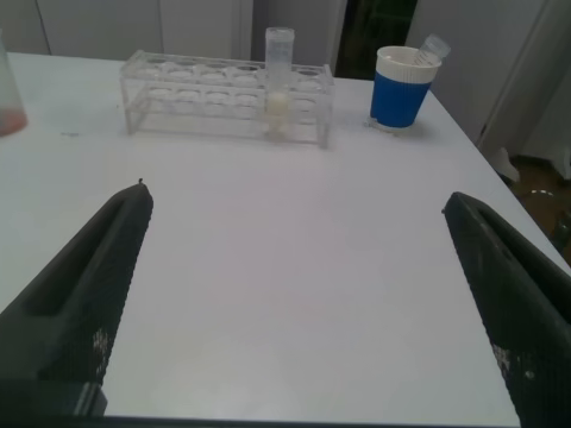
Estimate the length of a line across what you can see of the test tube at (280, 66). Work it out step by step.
Physical span ≈ 11.0 cm
Edge pixels: (280, 27), (280, 130)
Span in pixels = 130 − 27 = 103 px
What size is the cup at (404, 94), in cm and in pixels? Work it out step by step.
Physical span ≈ 10.3 cm
Edge pixels: (400, 129), (410, 47)
Span in pixels = √((410 − 400)² + (129 − 47)²) = 83 px
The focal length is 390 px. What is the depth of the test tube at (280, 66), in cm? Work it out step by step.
Distance = focal length × physical span / span in pixels = 390 × 11.0 / 103 = 41.7 cm
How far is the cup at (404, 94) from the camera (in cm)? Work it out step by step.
Distance = focal length × physical span / span in pixels = 390 × 10.3 / 83 = 48.4 cm
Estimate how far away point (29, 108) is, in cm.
49.1
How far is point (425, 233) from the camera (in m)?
0.35
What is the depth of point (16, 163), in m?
0.40
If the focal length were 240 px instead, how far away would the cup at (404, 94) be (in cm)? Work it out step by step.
Distance = focal length × physical span / span in pixels = 240 × 10.3 / 83 = 29.8 cm
